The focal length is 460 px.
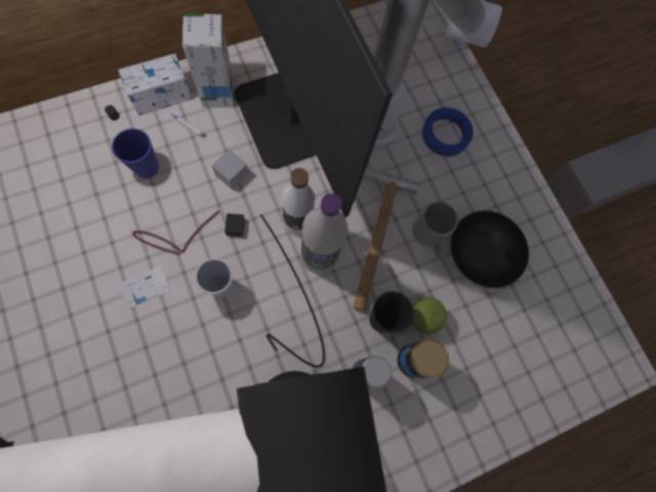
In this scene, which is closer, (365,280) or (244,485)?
(244,485)

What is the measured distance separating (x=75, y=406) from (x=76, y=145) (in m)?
0.528

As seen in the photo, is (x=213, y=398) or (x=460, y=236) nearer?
(x=213, y=398)

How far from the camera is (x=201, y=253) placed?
0.936 metres

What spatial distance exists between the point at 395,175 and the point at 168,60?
0.531 meters

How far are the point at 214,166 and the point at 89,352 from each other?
42.6 centimetres

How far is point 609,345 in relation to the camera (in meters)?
0.950

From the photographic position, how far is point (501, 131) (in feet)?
3.506

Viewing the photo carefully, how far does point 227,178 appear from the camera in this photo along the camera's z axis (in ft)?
3.056

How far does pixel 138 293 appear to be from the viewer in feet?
2.967

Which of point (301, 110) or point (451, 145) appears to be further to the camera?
point (451, 145)

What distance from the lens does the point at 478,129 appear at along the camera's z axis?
3.495 feet

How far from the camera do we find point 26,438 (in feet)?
2.695

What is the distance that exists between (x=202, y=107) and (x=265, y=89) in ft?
0.479

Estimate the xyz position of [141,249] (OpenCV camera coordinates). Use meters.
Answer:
(-0.373, 0.007, 0.929)

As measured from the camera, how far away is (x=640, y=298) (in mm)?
1770

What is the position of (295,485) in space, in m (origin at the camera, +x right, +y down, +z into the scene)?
(-0.022, 0.166, 0.322)

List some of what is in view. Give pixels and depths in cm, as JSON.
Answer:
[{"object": "can", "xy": [423, 359], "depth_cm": 79.3}, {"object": "block", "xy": [235, 224], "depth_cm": 92.9}, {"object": "bottle", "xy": [323, 235], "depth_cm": 73.8}, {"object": "bowl", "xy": [489, 249], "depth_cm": 98.3}]
